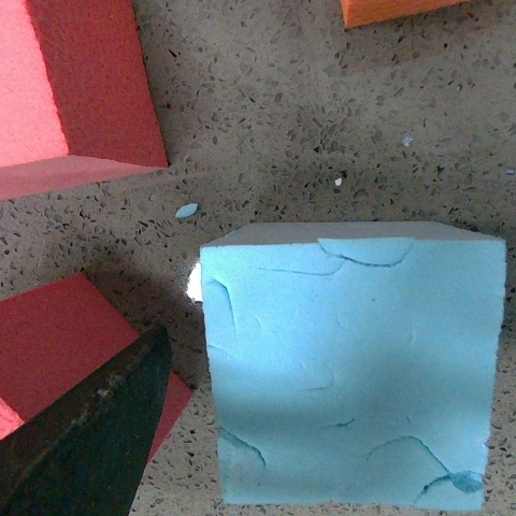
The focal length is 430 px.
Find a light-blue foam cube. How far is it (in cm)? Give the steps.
Pixel: (352, 330)
Edge pixels: (210, 359), (494, 367)
Size in pixels = sqrt((494 - 210)^2 + (367 - 359)^2) = 284 px
Actual size: about 5.9 cm
Depth = focal length * actual size / size in pixels = 430 * 5.9 / 284 = 8.9 cm
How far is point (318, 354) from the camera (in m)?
0.09
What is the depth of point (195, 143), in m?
0.14
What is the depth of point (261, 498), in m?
0.09
